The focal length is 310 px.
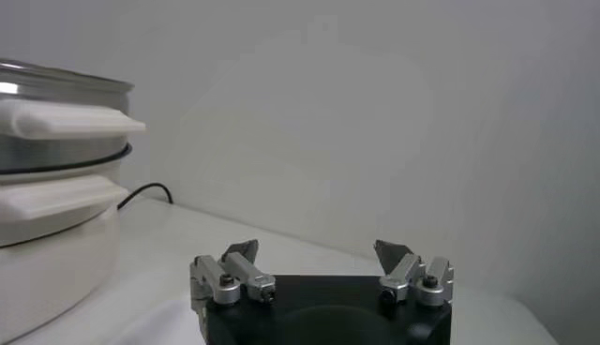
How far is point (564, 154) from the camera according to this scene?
42.7 centimetres

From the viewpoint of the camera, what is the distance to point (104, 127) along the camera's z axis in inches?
9.03

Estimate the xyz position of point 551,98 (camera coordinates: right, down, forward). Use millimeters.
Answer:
(343, -104, 421)

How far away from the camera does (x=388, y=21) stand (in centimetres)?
46.2

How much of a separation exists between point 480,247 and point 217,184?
0.464 m

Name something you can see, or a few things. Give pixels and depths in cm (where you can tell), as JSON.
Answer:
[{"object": "steamer", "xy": [55, 117], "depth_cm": 20.1}, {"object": "cable", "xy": [150, 185]}]

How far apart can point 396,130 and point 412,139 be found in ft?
0.095

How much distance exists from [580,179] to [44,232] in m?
0.626

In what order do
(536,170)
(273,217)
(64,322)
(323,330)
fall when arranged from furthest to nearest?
1. (273,217)
2. (536,170)
3. (64,322)
4. (323,330)

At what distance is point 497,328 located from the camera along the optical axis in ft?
1.290

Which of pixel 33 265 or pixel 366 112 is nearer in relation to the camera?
pixel 33 265

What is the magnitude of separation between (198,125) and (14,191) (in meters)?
0.383

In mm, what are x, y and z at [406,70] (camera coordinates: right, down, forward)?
(156, -157, 465)

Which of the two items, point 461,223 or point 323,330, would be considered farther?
point 461,223

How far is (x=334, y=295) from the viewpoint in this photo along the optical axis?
0.492ft

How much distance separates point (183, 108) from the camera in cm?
57.8

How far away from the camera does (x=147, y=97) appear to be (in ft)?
1.956

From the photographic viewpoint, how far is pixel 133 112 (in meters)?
0.611
